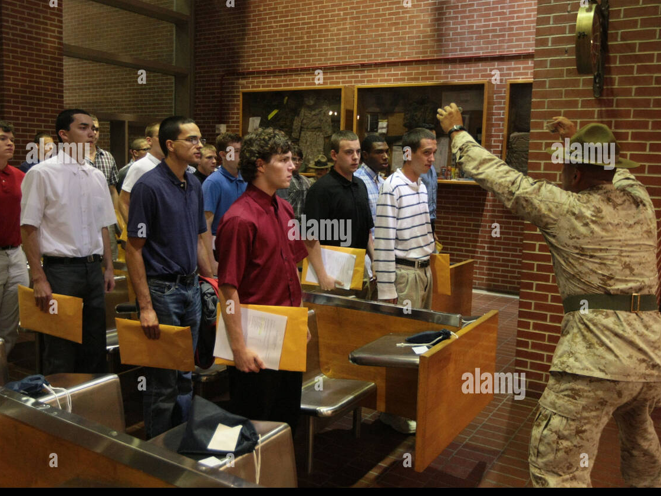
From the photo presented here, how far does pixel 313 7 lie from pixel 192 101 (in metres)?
2.83

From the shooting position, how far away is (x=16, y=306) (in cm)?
435

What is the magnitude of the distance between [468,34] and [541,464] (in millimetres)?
7233

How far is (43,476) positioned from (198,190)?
184 centimetres

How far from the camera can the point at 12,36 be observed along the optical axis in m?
8.22

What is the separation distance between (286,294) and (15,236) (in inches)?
98.1

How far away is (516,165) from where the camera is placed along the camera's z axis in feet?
27.0

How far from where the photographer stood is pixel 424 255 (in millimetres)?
4320

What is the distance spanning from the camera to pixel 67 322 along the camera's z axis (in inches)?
132

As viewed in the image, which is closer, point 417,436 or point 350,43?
point 417,436

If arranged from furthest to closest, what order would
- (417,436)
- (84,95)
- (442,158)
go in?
1. (84,95)
2. (442,158)
3. (417,436)

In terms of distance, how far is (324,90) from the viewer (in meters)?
9.74

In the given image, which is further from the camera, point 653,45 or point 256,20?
point 256,20

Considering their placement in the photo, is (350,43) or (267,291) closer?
(267,291)

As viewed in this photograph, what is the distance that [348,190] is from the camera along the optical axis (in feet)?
14.4

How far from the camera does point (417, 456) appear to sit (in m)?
2.77

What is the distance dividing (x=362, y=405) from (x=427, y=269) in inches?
43.9

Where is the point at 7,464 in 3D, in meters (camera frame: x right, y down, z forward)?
(-1.12, 0.75, 2.17)

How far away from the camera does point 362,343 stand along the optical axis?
391 cm

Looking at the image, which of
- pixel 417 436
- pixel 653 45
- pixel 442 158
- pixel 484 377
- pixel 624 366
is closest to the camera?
pixel 624 366

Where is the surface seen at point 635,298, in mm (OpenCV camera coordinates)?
(1152, 189, 2412)

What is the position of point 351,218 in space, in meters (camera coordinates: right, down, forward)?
(0.15, -0.20, 4.39)
